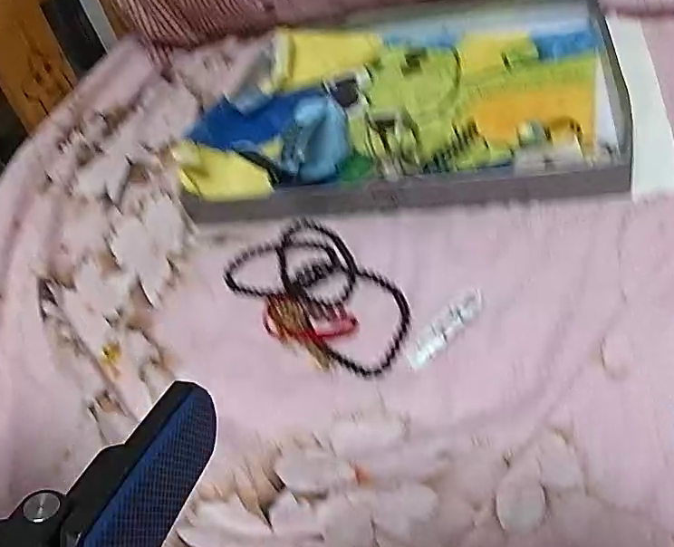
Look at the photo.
> Which of the two, point column 361, row 521 or point column 303, row 295, is further from the camera?
point column 303, row 295
> Which of the two, point column 216, row 10 or point column 430, row 392, is further from the camera?
point column 216, row 10
> Which of the two, point column 48, row 60 or point column 636, row 77, is further from the camera?
point column 48, row 60
> Q: distance between point column 216, row 10 and point column 48, row 60, in centimetres?
27.9 centimeters
